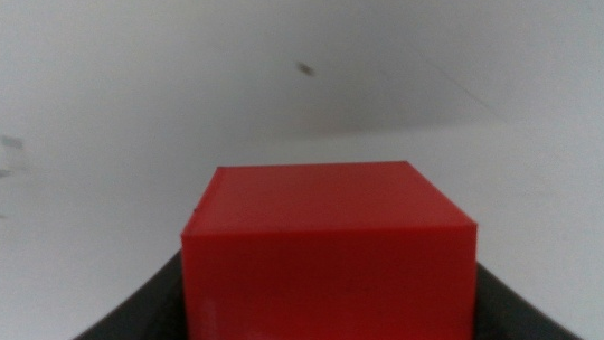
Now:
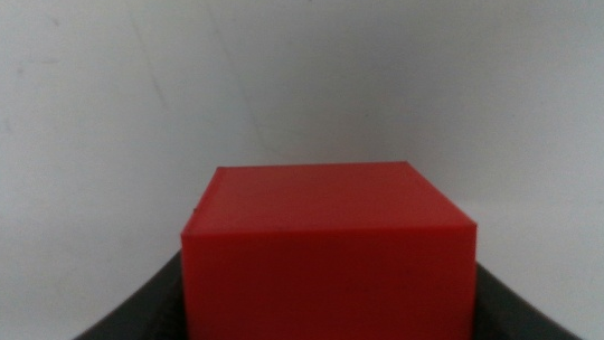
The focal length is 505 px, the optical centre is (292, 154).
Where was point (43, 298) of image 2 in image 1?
out of view
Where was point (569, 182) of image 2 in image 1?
[203, 32]
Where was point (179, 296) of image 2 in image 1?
on the gripper
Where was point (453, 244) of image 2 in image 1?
on the gripper
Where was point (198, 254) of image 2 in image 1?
on the gripper
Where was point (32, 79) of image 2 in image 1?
out of view
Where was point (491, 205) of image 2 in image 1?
[128, 61]
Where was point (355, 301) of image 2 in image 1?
moved
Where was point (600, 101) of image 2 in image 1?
out of view
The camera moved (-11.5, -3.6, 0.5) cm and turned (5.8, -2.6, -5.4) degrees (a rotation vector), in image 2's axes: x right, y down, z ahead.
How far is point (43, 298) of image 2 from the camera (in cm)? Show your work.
Same point in image 1: out of view, so can't triangulate
Depth ≈ 17.5 cm
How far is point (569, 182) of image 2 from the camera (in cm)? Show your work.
Same point in image 1: (203, 32)
Lens distortion: small
With the camera's turn undone = (203, 32) rotated by (-5.8, 2.6, 5.4) degrees = (237, 79)
Parallax in x = 237 − 569 = -332 px
Pixels from centre = 237 − 292 = -55 px
Depth = (focal length × move right − pixels from centre × move ahead) / parallax = (505 × (-11.5) − (-55) × 0.5) / (-332) = (-5807.5 − (-27.5)) / (-332) = -5780 / (-332) = 17.4 cm
